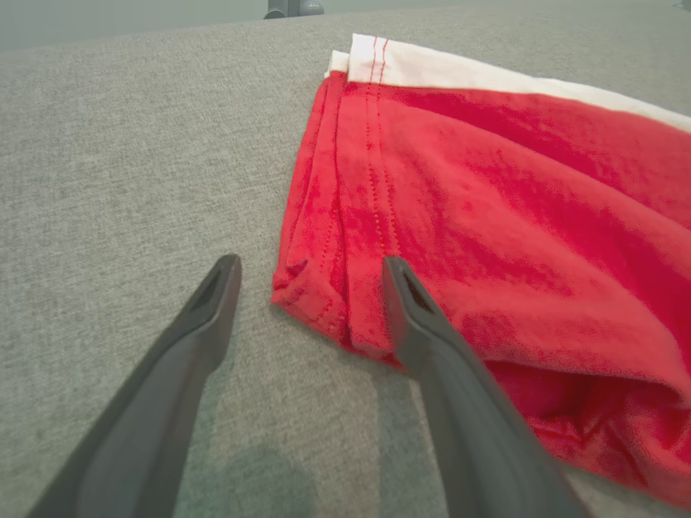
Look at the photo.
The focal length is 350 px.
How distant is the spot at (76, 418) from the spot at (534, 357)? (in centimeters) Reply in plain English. Straight-line distance, the spot at (534, 357) to the spot at (76, 418): 12.3 centimeters.
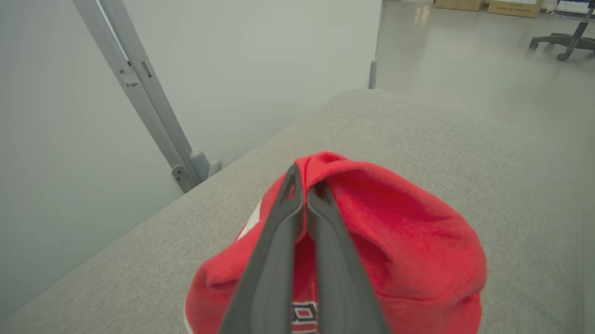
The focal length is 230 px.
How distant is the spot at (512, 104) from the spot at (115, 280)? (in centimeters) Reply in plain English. Straight-line distance, the spot at (115, 280) to the spot at (512, 104): 181.2 centimeters.
